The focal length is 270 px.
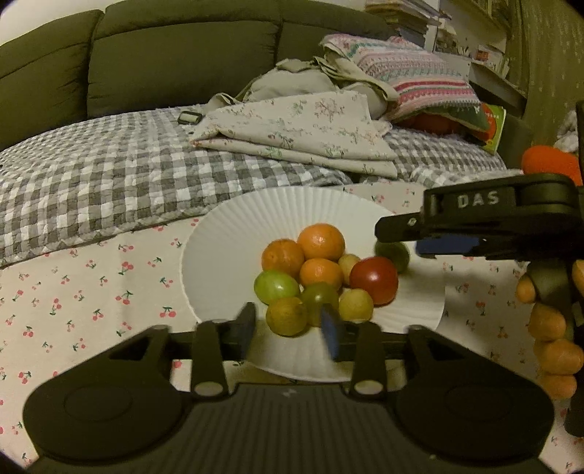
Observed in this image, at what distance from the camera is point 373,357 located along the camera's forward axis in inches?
2.97

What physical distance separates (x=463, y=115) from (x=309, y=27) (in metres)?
0.562

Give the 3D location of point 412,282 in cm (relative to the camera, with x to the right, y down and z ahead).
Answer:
(10.4, 3.1, 21.0)

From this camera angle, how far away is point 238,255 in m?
0.230

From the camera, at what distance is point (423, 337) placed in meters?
0.083

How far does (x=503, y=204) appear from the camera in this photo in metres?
0.080

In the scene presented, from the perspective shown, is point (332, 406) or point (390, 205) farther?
point (390, 205)

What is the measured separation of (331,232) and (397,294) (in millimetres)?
77

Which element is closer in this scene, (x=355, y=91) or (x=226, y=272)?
(x=226, y=272)

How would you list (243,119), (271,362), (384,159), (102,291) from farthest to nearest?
(243,119) > (384,159) > (102,291) > (271,362)

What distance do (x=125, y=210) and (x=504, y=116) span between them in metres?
0.889

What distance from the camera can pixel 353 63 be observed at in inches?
20.74

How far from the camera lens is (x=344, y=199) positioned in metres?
0.283

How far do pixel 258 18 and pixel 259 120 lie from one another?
0.496 meters

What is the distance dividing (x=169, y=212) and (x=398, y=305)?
24.5 cm

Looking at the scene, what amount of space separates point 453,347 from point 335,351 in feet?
0.144

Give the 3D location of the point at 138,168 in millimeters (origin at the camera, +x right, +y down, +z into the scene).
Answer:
(-184, -94, 288)

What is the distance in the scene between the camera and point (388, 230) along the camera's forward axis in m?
0.158

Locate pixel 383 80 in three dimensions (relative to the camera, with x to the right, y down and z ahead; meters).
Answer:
(0.206, -0.358, 0.486)

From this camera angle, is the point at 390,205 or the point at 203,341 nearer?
the point at 203,341

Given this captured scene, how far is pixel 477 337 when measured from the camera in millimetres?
191

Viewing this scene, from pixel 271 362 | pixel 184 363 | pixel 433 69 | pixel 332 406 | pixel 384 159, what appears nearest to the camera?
pixel 332 406

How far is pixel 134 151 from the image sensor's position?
0.315 metres
